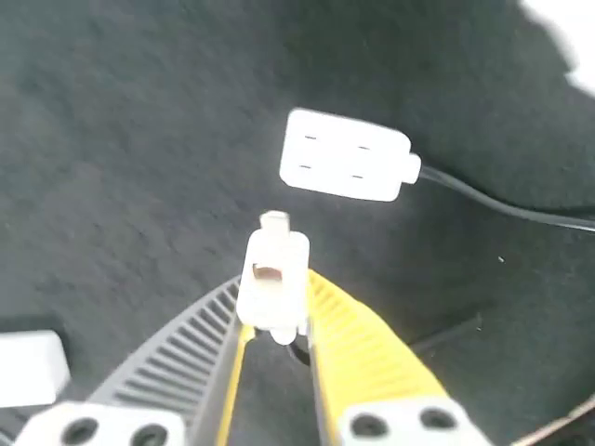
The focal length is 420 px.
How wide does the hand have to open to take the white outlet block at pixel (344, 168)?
~31 mm
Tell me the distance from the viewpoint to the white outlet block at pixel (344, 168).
~172 mm
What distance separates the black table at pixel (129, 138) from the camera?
~189 mm
